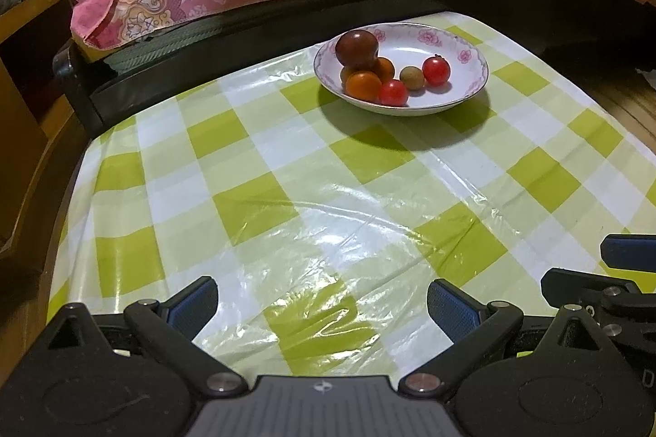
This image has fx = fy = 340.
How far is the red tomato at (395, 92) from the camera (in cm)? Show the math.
True size: about 2.7 cm
Edges: (379, 91), (408, 94)
Size in the image = sqrt((408 - 379)^2 + (94 - 91)^2) = 29 px
Depth = focal length * true size / size in the image = 340 * 2.7 / 29 = 31.7 cm
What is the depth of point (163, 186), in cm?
28.5
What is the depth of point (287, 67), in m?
0.375
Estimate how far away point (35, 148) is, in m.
0.607
